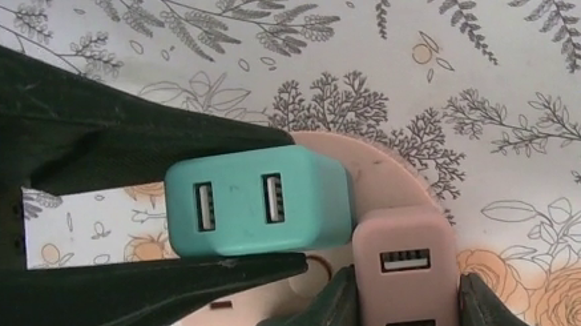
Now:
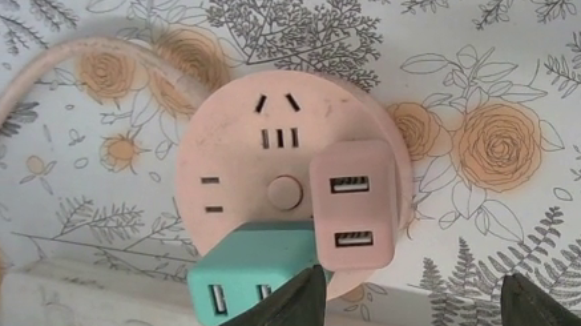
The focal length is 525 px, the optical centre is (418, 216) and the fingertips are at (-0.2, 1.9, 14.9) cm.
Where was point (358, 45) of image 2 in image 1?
[435, 180]
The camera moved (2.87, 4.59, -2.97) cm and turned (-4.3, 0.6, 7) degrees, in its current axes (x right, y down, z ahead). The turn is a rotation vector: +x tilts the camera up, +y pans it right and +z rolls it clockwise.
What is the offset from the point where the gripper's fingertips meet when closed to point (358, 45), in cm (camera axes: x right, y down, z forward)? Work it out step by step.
In image 1: (435, 180)
Lens distortion: small
Without the rotation = (435, 180) rotated by (4.3, -0.6, -7) degrees = (423, 139)
Shift in y = 139 − 45 = 94 px
Pixels from centre = 139 − 216 = -77 px
Depth = (focal length × move down − pixels from centre × move ahead) / shift = (525 × 4.59 − (-77) × (-2.97)) / 94 = (2409.75 − 228.69) / 94 = 2181.06 / 94 = 23.2 cm
Right of the camera = (x − centre x) × depth / focal length = (358 − 418) × 23.2 / 525 = -2.7 cm
Down from the camera = (y − centre y) × depth / focal length = (45 − 216) × 23.2 / 525 = -7.6 cm
From the fingertips = (right, down, depth) − fingertips = (-2.7, -7.6, 23.2) − (-0.2, 1.9, 14.9) = (-2.5, -9.5, 8.3) cm
Between the fingers? no
